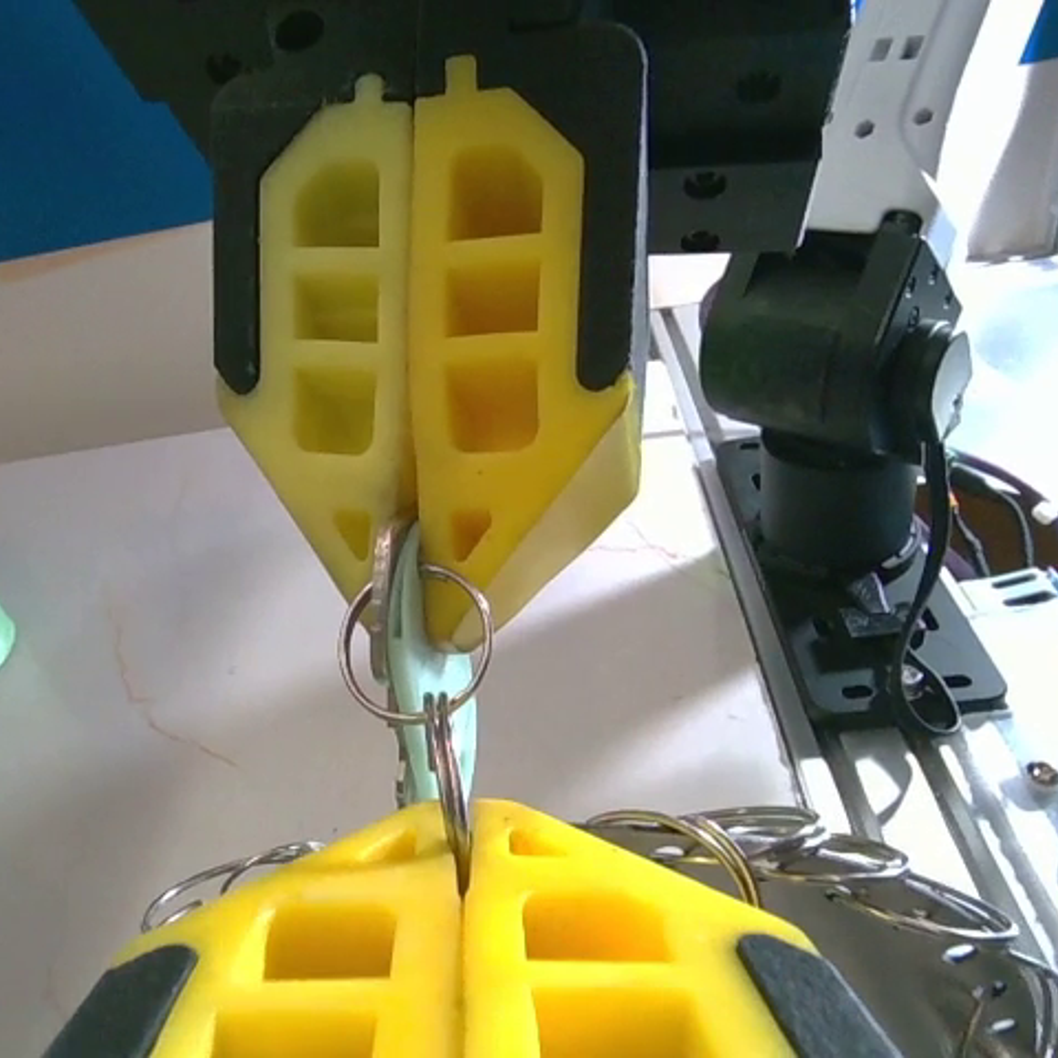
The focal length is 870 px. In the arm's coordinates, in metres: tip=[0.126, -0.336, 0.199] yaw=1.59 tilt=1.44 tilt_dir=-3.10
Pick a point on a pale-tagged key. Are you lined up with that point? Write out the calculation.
Pale-tagged key: at (415, 706)
Where the gripper would land if it went straight down: (467, 850)
Error right in the picture: about -0.004 m
Error up in the picture: about 0.014 m
Picture right, in the arm's axes = (cos(yaw), sin(yaw)) = (cos(1.59), sin(1.59)) = (-0.019, 1.000)
Picture up, in the arm's axes = (-sin(yaw), cos(yaw)) = (-1.000, -0.019)
Move = error right * picture right + error up * picture up = -0.004 * (-0.019, 1.000) + 0.014 * (-1.000, -0.019) = (-0.014, -0.004) m
New position = tip + move = (0.126, -0.336) + (-0.014, -0.004) = (0.112, -0.340) m
Distance to move = sqrt((-0.014)^2 + (-0.004)^2) = 0.015 m
Lined up (within 0.02 m)? 0.015 < 0.02, so yes
